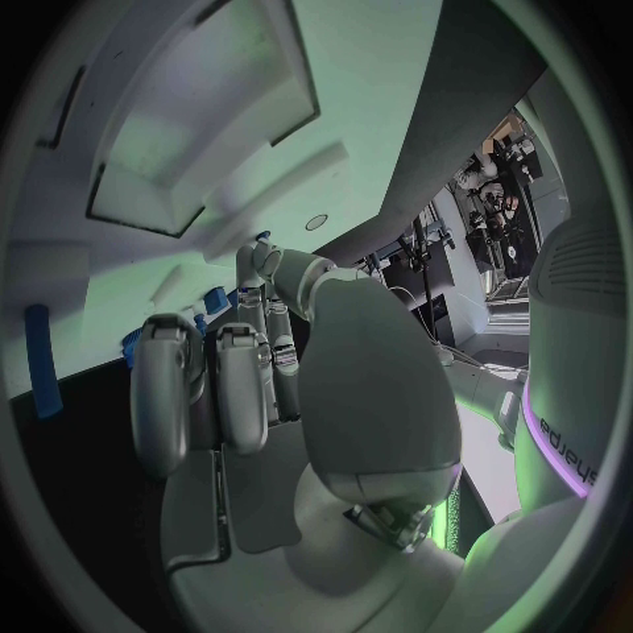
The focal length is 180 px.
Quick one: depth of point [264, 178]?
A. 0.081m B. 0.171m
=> A. 0.081m
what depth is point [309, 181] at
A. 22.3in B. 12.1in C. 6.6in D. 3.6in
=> D. 3.6in
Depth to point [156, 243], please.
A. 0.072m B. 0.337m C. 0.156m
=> A. 0.072m
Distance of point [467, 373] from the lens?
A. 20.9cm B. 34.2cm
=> B. 34.2cm
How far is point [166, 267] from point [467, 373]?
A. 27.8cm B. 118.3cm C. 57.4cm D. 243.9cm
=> C. 57.4cm
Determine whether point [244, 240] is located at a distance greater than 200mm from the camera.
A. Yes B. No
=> B. No
